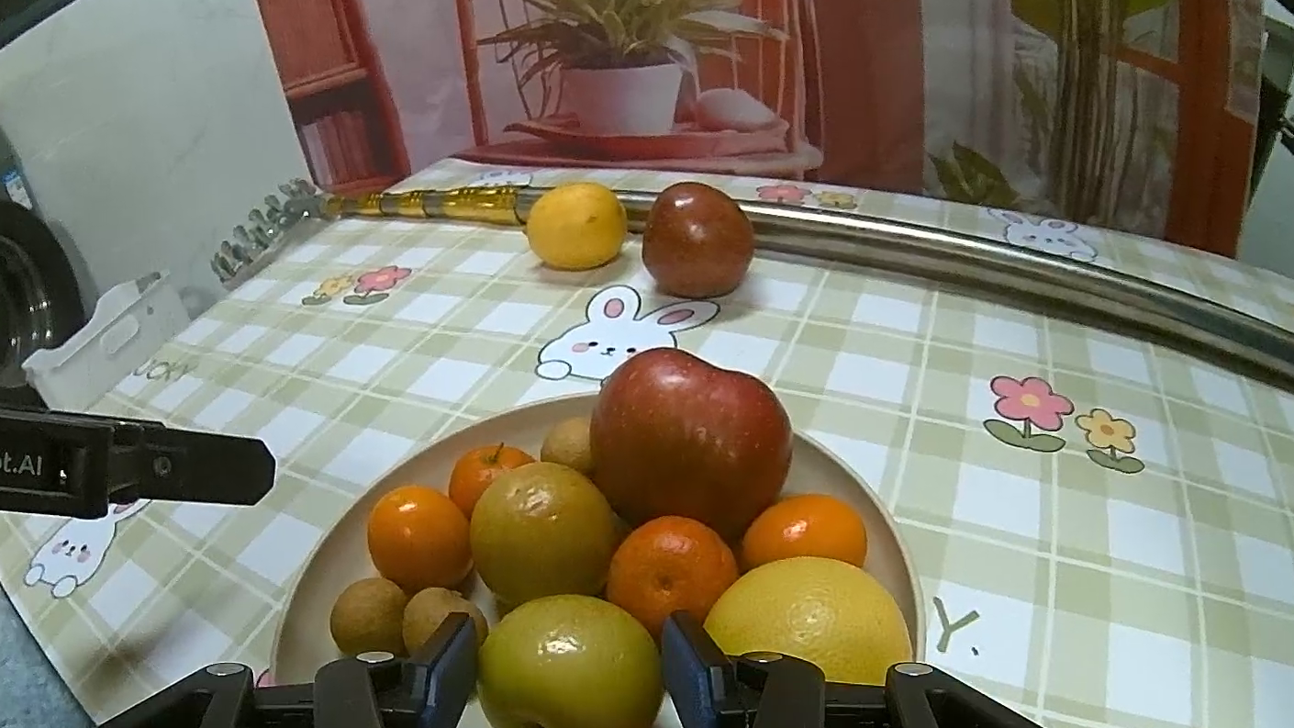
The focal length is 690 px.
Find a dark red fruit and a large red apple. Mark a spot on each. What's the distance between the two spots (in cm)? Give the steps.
Dark red fruit: pixel (697, 240), depth ≈ 33.4 cm
Large red apple: pixel (690, 444), depth ≈ 20.0 cm
Offset across the image ≈ 11.3 cm
Depth offset = 33.4 - 20.0 = 13.4 cm
Total distance = sqrt(offset across the image^2 + depth offset^2) = sqrt(11.3^2 + 13.4^2) = 17.5 cm
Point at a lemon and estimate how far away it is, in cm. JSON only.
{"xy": [577, 226], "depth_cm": 38.2}
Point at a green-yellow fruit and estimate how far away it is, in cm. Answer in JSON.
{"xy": [571, 683], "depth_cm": 13.3}
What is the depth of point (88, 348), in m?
0.987
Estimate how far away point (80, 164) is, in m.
1.129
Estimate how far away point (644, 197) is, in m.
0.430
